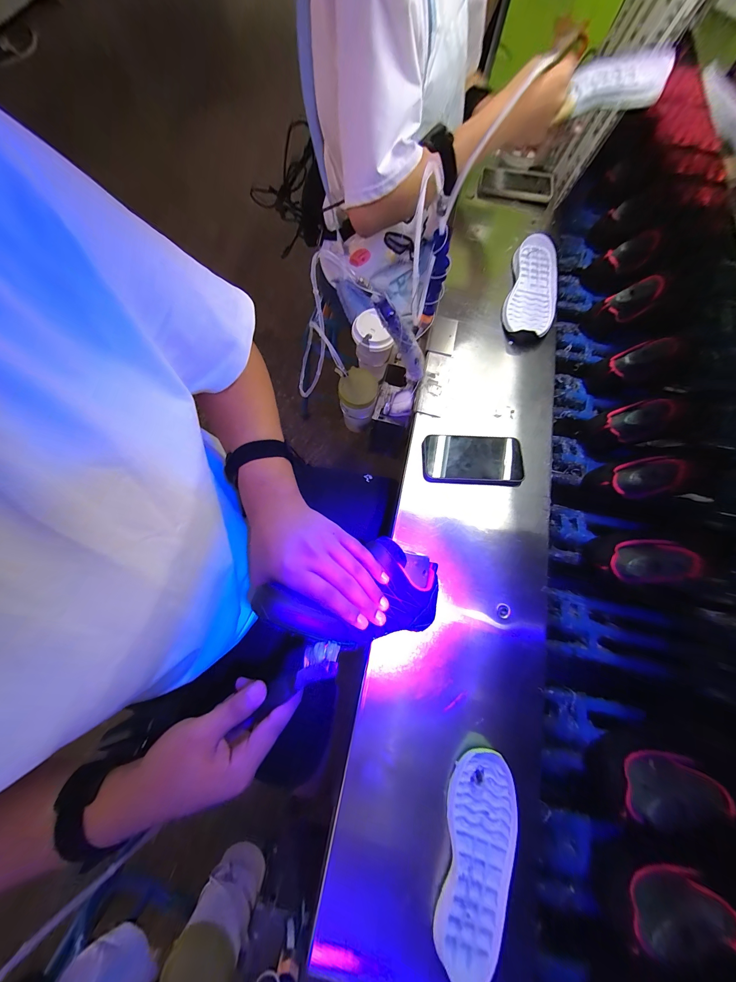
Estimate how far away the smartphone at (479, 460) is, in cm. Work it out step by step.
Opposite edges: (422, 458), (523, 462)
Actual span across the view ≈ 16.4 cm
Span in the image = sqrt((523 - 422)^2 + (462 - 458)^2) = 101 px
Focal length ≈ 310 px
Distance = focal length * actual span / span in the image = 310 * 16.4 / 101 = 50.3 cm
